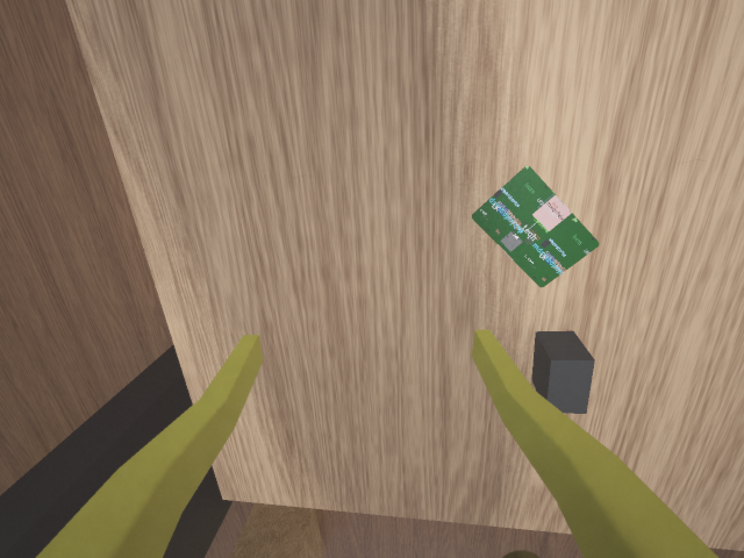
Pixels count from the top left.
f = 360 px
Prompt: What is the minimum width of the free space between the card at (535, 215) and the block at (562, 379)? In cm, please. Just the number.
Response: 4.2

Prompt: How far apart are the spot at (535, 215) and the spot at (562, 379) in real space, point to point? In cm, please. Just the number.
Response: 12.8

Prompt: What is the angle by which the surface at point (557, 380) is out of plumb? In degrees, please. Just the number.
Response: 90

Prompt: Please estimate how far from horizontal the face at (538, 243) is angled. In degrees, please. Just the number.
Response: 0

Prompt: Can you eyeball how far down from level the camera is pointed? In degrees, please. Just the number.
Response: 66

